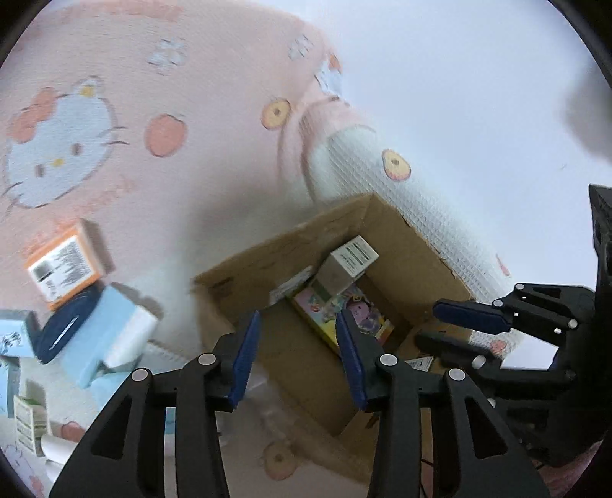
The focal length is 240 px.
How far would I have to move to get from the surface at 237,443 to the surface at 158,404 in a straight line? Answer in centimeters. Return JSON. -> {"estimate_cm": 27.6}
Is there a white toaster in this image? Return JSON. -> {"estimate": false}
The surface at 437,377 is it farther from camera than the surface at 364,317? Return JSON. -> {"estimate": false}
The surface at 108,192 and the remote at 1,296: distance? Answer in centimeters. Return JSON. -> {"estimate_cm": null}
